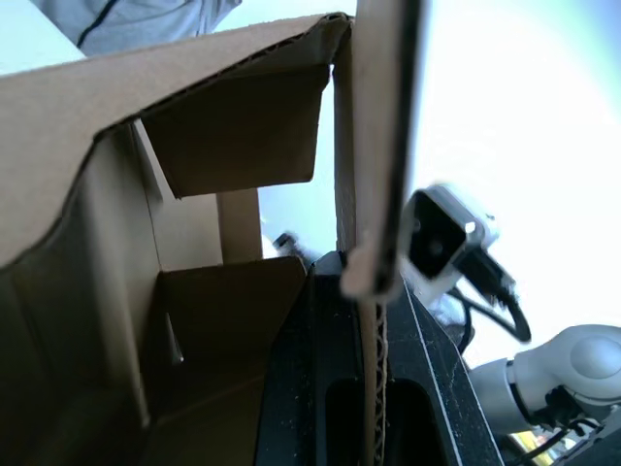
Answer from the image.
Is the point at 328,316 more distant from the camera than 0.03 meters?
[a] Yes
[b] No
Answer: a
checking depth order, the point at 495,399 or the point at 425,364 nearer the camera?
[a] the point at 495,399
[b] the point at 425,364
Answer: b
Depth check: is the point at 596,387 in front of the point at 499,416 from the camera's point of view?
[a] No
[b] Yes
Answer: b
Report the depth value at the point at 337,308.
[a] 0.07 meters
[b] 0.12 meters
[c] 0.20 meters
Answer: a
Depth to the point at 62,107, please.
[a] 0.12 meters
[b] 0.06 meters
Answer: b
